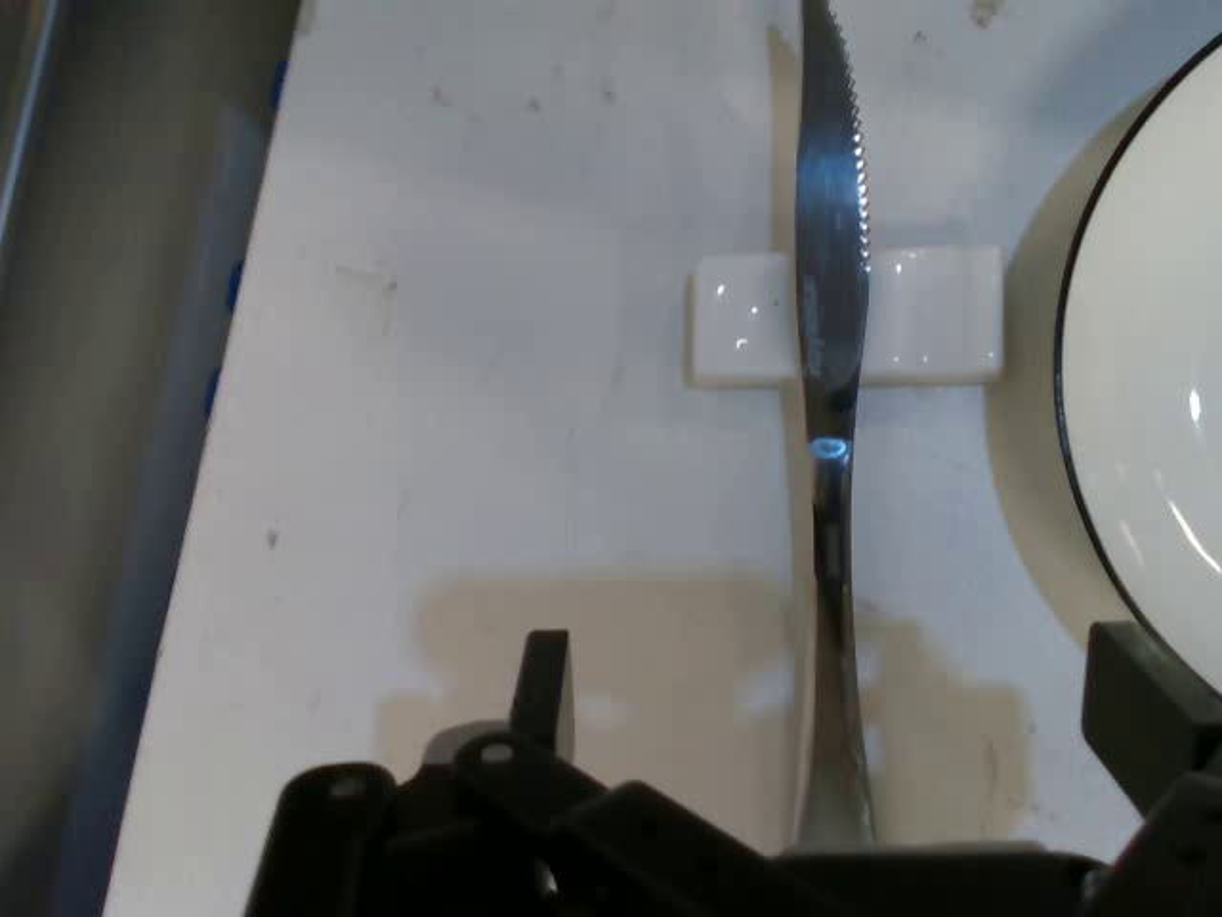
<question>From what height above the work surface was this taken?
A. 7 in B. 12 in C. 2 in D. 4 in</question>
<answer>B</answer>
